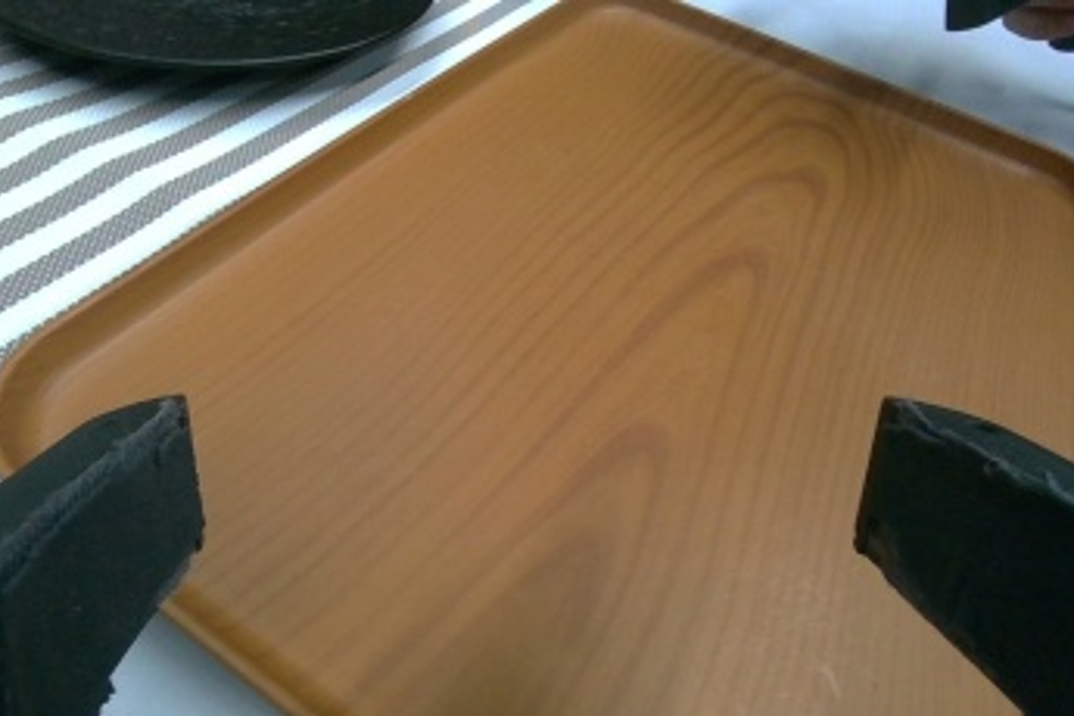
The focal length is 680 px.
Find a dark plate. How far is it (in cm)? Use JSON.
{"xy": [213, 35], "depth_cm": 28.2}
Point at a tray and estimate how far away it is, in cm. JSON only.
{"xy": [537, 337], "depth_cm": 20.9}
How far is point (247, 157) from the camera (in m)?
0.250
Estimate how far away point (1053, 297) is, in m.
0.259
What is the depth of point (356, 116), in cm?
27.6
